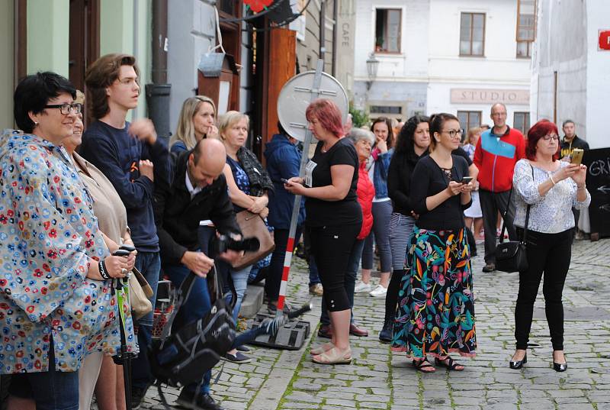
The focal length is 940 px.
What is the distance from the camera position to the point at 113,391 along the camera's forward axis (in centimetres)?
489

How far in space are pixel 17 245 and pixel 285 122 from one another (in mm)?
4365

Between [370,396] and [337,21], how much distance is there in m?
16.4

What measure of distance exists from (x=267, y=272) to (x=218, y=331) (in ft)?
13.4

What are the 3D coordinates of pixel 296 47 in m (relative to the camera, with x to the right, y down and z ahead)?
(-0.13, -2.56, 15.37)

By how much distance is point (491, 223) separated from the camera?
12086 millimetres

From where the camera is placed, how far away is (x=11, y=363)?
12.8 feet

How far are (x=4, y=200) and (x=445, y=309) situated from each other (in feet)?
13.2

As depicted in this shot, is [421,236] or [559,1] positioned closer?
[421,236]

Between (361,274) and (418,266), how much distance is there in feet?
13.4

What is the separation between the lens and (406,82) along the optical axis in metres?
39.4

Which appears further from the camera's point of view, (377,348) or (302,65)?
(302,65)

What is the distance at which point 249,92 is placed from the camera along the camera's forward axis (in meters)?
13.2

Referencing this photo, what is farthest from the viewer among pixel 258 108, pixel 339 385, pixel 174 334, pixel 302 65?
pixel 302 65

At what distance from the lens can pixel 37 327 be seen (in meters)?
3.88

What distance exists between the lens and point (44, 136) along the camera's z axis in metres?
4.05

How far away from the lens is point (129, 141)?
520cm

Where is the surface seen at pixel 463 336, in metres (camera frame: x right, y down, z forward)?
(1.19, 0.98, 7.04)

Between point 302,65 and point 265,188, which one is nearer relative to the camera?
point 265,188

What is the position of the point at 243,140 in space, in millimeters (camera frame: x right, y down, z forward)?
(-490, -518, 7523)

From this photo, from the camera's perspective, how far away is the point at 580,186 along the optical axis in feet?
22.8

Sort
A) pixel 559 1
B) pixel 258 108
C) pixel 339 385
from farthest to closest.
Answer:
pixel 559 1
pixel 258 108
pixel 339 385

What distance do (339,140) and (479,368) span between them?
204 centimetres
